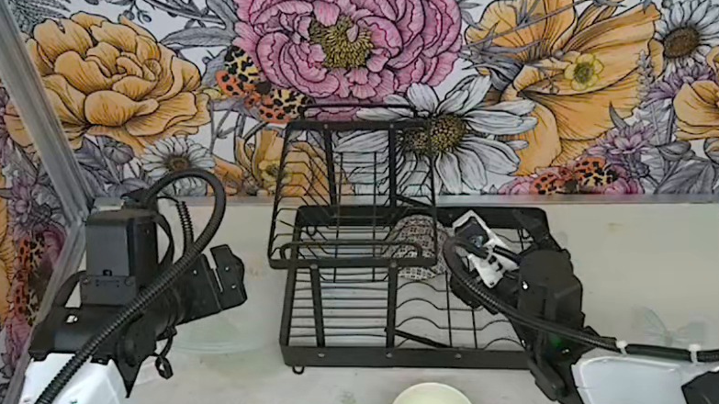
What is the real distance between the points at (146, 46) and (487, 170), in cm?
59.4
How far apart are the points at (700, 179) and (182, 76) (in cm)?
91.6
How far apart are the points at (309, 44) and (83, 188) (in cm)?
51.2
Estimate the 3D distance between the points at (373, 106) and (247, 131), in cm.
21.8
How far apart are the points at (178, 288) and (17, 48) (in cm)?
57.0
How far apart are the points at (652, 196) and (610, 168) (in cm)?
11.5
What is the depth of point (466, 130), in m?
1.168
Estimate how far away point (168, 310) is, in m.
0.672
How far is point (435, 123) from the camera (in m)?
1.157
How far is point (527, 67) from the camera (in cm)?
107.7
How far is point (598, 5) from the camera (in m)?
1.001
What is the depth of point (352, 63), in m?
1.069
